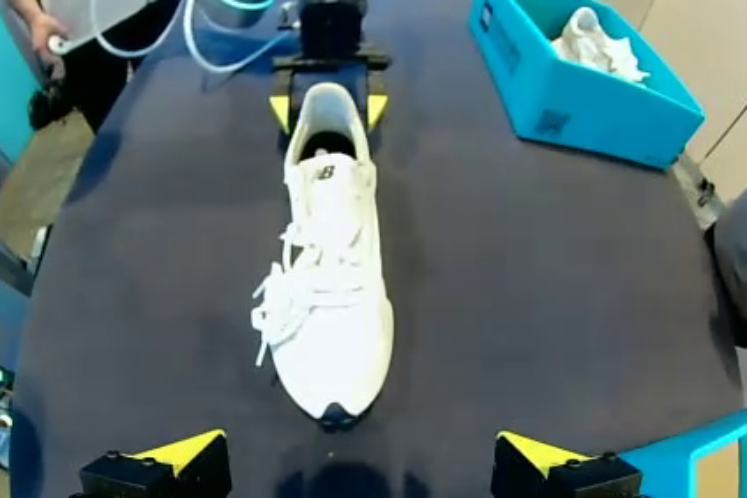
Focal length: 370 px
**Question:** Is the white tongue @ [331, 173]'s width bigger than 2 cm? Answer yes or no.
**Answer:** yes

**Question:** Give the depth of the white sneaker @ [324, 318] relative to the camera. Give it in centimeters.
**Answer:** The depth is 27 cm.

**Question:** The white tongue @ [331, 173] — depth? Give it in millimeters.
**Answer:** Roughly 288 mm.

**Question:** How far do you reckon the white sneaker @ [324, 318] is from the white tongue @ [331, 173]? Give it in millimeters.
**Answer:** Somewhere around 118 mm.

